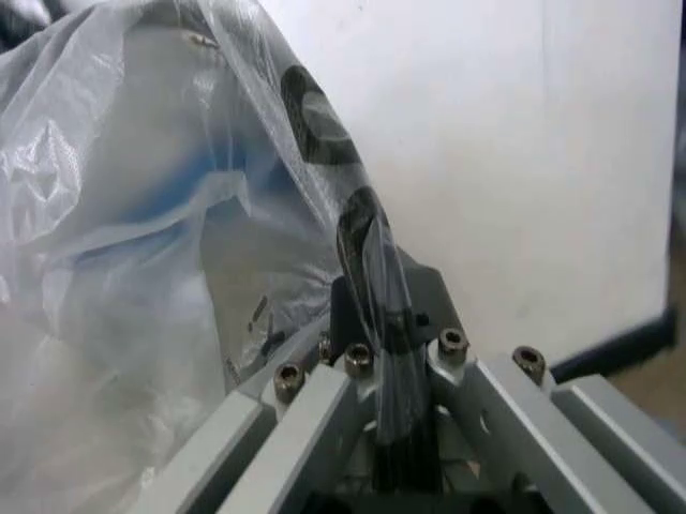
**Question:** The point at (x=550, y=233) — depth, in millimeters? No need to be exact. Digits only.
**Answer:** 401

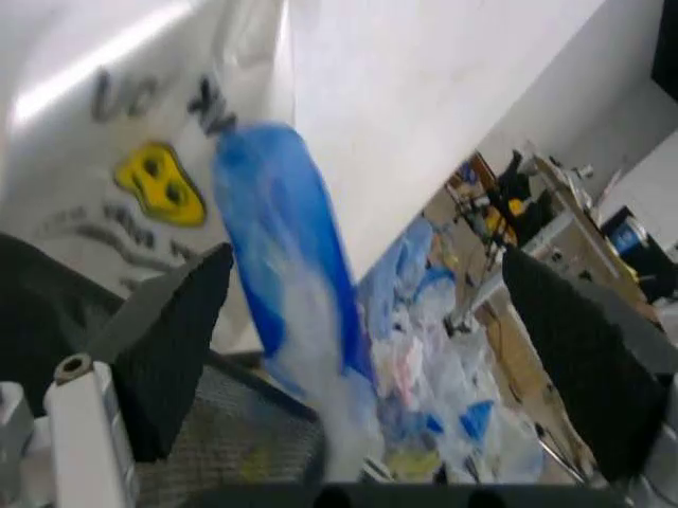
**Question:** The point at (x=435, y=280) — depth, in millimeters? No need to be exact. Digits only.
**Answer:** 1088

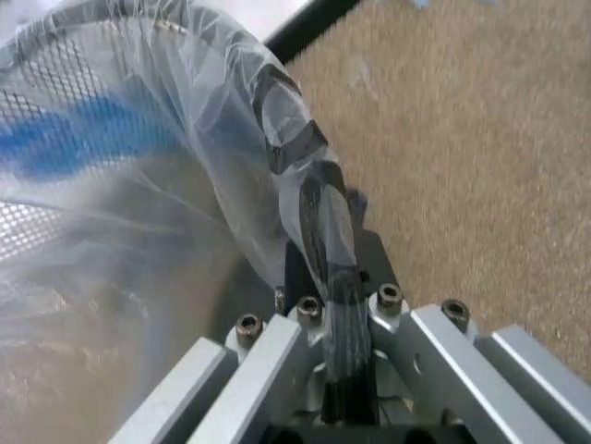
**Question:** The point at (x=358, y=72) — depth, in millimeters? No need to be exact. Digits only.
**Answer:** 448

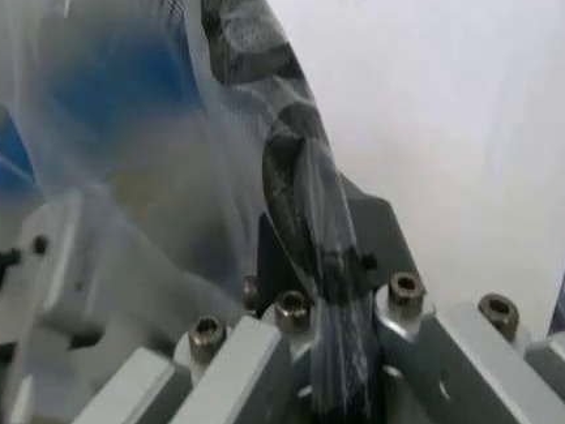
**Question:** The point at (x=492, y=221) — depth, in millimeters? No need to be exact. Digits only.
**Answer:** 479

